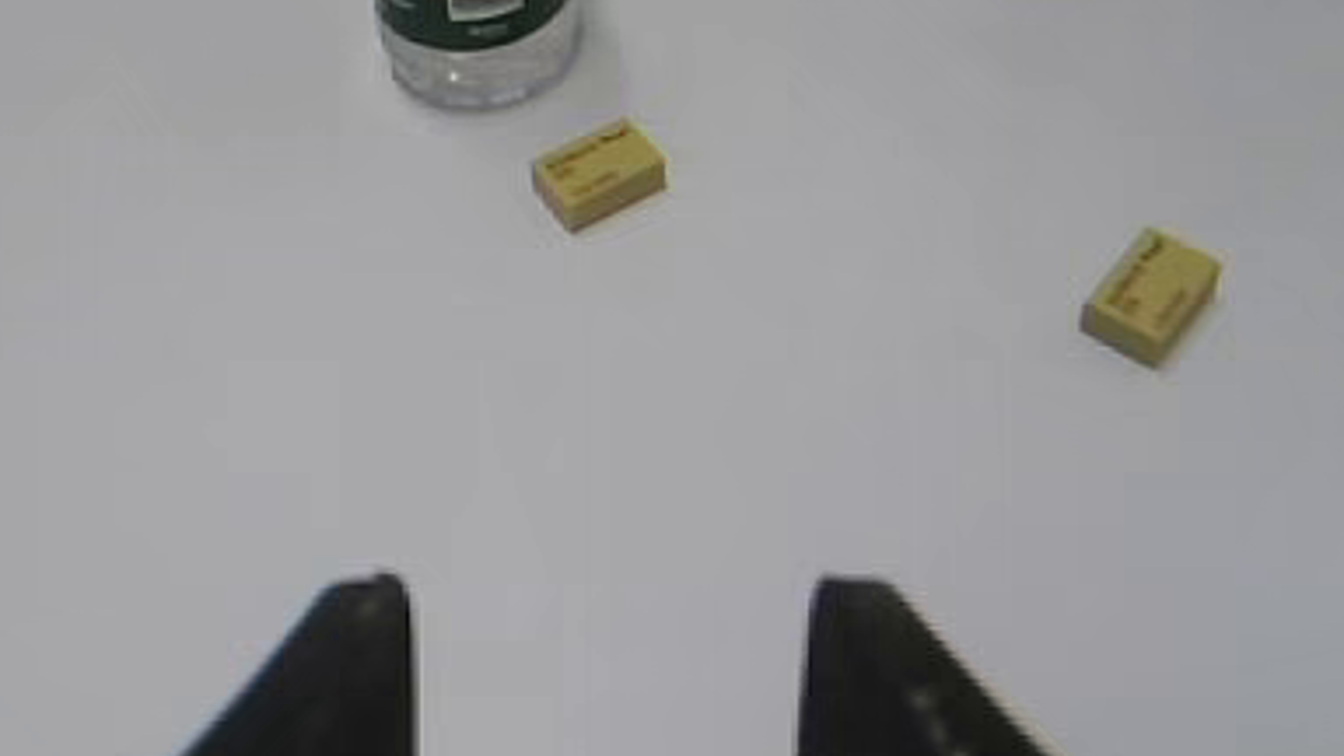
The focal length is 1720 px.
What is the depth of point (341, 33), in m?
0.531
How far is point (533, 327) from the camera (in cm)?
44.7
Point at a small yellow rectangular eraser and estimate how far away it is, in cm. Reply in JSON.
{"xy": [600, 173], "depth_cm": 46.7}
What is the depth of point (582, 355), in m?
0.440
